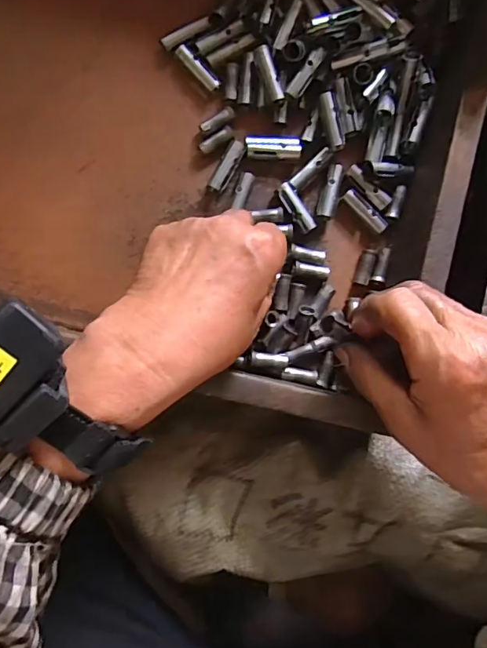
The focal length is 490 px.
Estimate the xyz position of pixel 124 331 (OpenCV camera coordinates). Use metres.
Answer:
(-0.058, 0.004, 0.235)

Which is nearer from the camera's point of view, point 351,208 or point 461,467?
point 461,467

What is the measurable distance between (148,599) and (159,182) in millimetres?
307

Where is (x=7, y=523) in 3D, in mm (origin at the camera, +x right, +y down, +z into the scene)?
(-103, 87, 213)

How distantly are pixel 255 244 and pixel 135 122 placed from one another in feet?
0.48

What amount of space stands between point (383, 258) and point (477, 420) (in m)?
0.15

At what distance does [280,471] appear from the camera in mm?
341

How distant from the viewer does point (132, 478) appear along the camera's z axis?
330mm

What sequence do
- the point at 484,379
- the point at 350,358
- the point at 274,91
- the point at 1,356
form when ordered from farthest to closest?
the point at 274,91, the point at 350,358, the point at 484,379, the point at 1,356

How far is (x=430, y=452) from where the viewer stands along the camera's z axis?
0.24 meters

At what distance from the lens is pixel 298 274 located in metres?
0.34

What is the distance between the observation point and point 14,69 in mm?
329

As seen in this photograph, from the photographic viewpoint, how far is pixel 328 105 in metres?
0.32

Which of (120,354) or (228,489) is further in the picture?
(228,489)

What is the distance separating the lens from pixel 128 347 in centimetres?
23.3

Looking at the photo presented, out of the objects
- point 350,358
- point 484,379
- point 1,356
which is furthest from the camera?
point 350,358

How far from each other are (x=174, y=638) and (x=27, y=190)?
1.094 ft

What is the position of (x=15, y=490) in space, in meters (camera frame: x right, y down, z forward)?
(-0.100, 0.073, 0.212)

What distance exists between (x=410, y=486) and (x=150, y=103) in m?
0.31

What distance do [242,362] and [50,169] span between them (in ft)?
0.60

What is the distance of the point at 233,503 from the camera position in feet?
1.09

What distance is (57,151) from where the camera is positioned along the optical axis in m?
0.33

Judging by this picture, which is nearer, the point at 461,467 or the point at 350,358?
the point at 461,467
